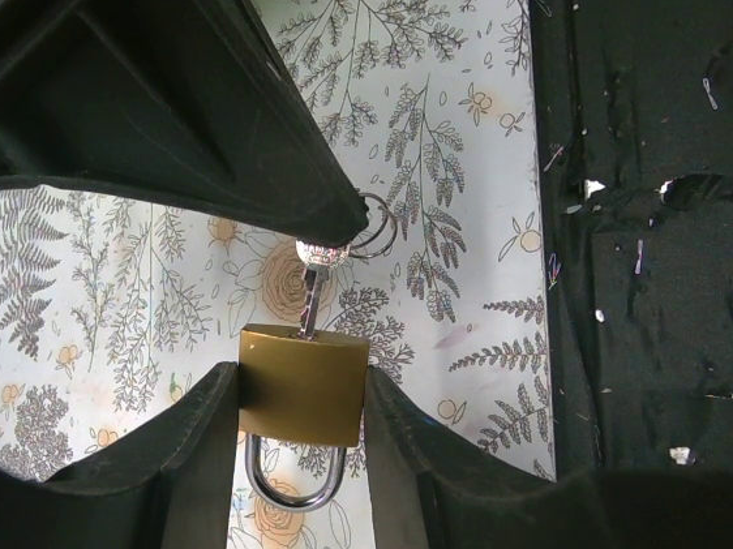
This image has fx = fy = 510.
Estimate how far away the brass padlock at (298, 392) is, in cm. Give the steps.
True size ~ 3.0 cm
Edges: (293, 441), (305, 340)
Size in the image = sqrt((305 - 293)**2 + (441 - 340)**2) = 102 px
Distance = focal length * true size / size in the image = 510 * 3.0 / 102 = 15.0 cm
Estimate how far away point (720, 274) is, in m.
0.171
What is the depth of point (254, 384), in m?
0.145
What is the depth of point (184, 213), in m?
0.283
